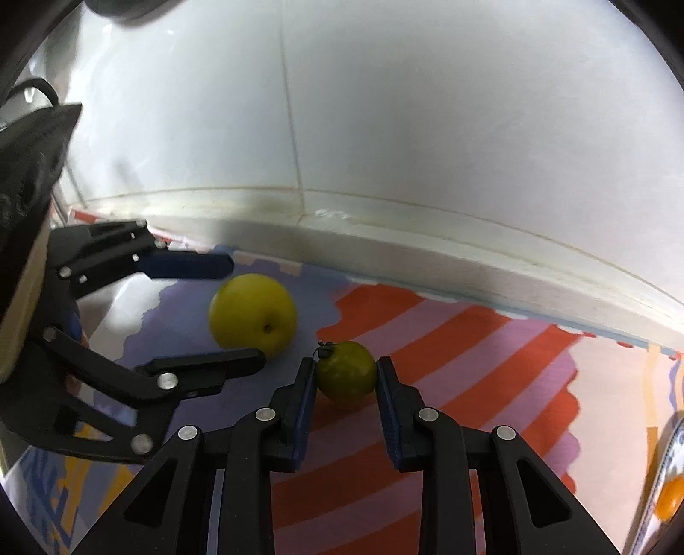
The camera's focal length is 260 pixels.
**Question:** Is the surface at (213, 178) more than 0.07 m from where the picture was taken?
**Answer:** yes

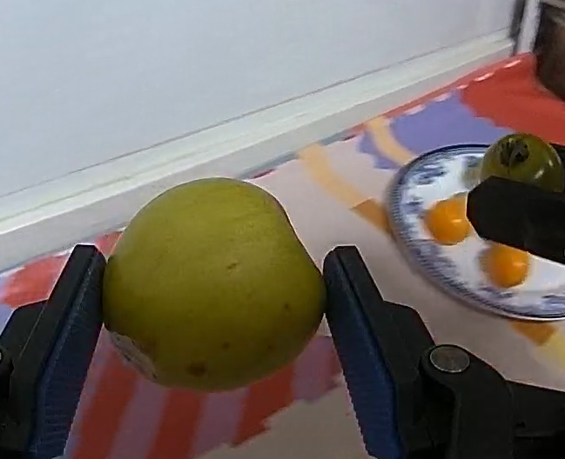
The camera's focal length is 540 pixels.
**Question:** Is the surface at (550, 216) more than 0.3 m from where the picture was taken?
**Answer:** no

